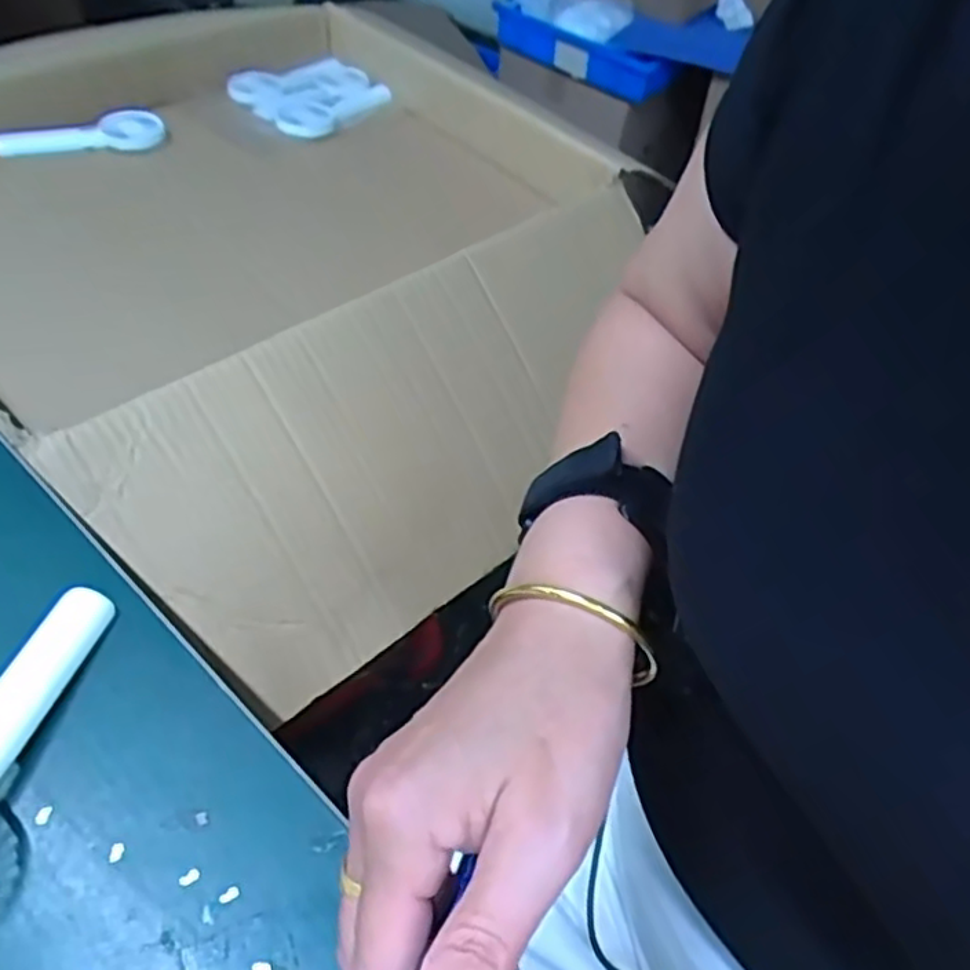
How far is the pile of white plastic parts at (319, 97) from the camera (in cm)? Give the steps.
Edge pixels: (246, 107), (385, 85)
Physical span ~ 13.9 cm
Span in pixels = sqrt((385 - 246)**2 + (107 - 85)**2) = 141 px
Focal length ~ 790 px
Depth = focal length * physical span / span in pixels = 790 * 13.9 / 141 = 77.9 cm
